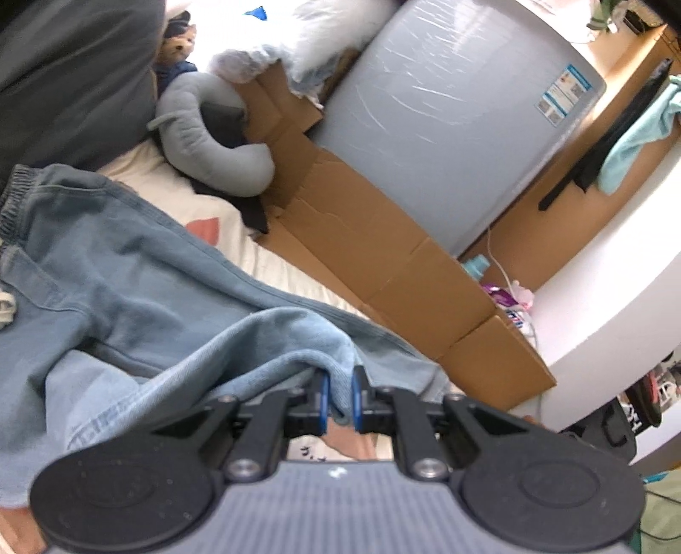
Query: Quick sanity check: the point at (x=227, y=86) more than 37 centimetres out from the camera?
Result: yes
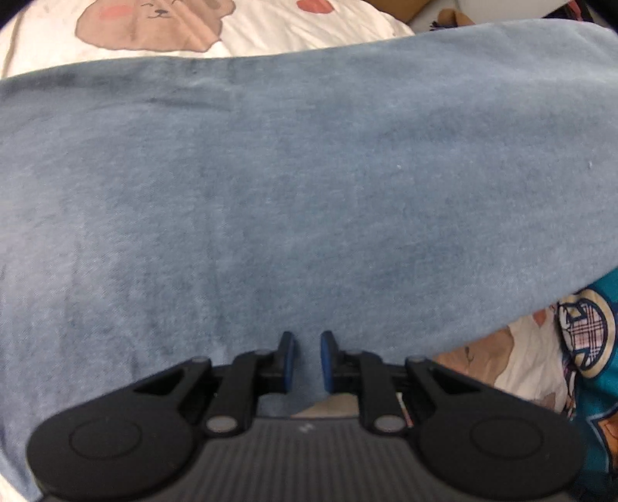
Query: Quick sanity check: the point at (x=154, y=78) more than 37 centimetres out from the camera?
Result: no
